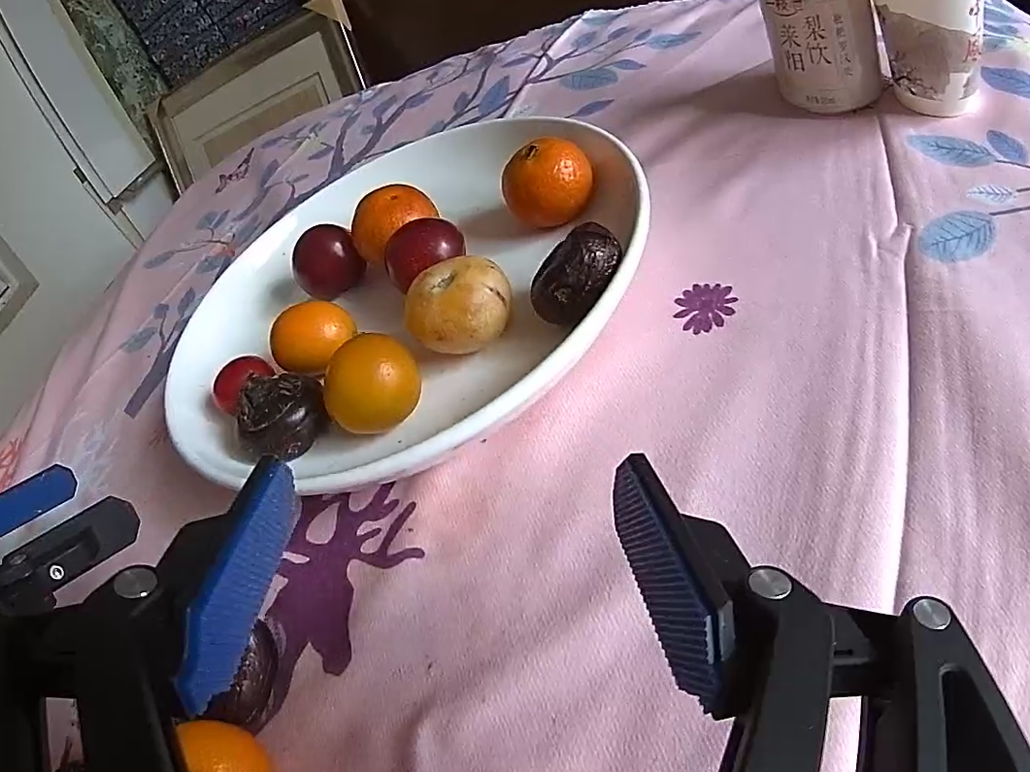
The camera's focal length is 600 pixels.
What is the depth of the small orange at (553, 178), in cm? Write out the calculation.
True size ~ 4.3 cm
Endpoints: (508, 205), (587, 159)
Size in pixels = sqrt((587 - 508)**2 + (205 - 159)**2) = 91 px
Depth = focal length * true size / size in pixels = 600 * 4.3 / 91 = 28.4 cm
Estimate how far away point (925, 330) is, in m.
0.16
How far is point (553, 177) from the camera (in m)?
0.27
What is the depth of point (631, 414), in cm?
20.0
